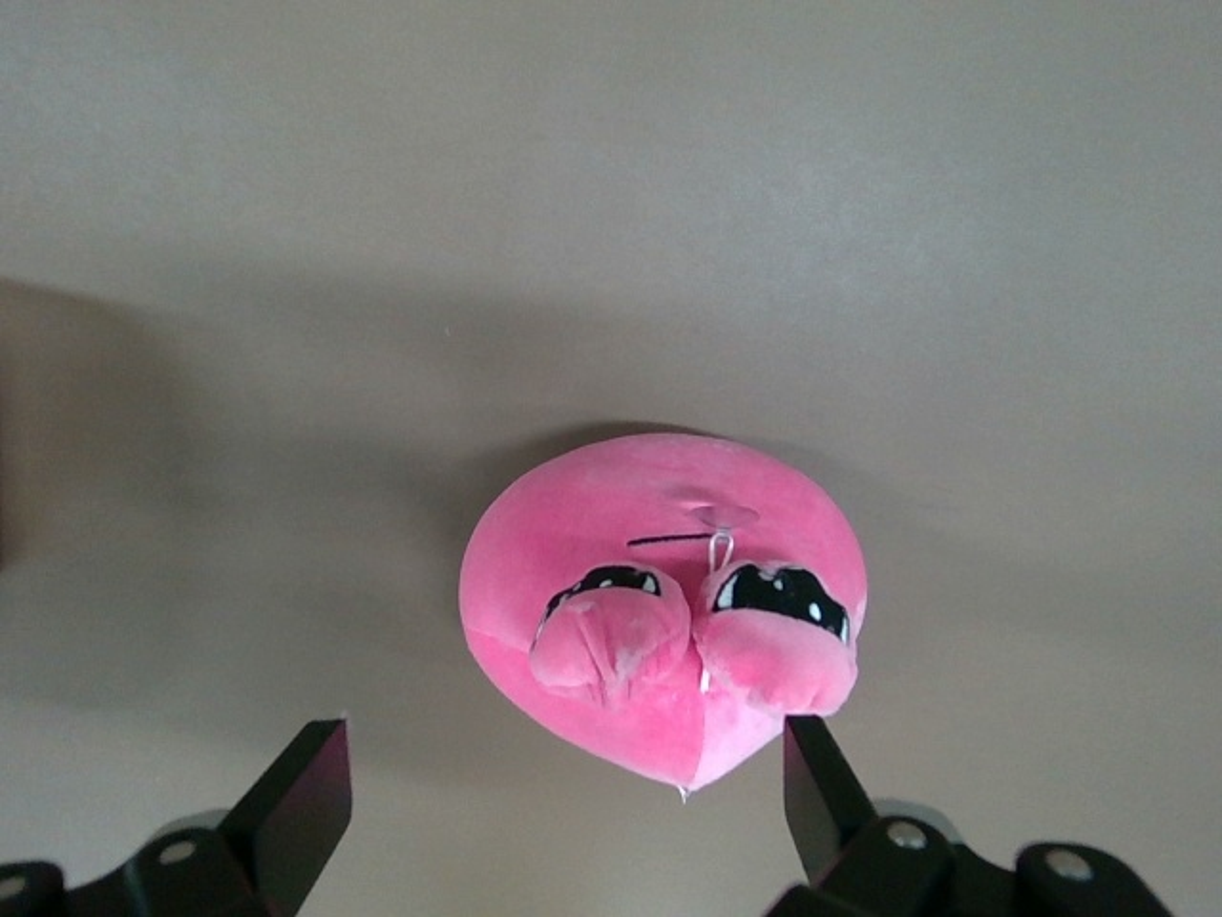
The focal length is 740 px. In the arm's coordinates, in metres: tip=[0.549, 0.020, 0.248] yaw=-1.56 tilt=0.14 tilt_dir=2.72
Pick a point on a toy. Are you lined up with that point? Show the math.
Toy: at (659, 593)
Spot straight below the gripper: (593, 589)
Error right in the picture ≈ 0.021 m
Error up in the picture ≈ -0.002 m
Picture right, in the arm's axes = (cos(yaw), sin(yaw)) = (cos(-1.56), sin(-1.56)) = (0.011, -1.000)
Picture up, in the arm's axes = (-sin(yaw), cos(yaw)) = (1.000, 0.011)
Move = error right · picture right + error up · picture up = 0.021 · (0.011, -1.000) + (-0.002) · (1.000, 0.011) = (-0.002, -0.021) m
Goal = tip + move = (0.549, 0.020) + (-0.002, -0.021) = (0.547, -0.001) m
Length of the move = √((-0.002)² + (-0.021)²) = 0.021 m
Lined up (within 0.02 m)? 0.021 ≥ 0.02, so no
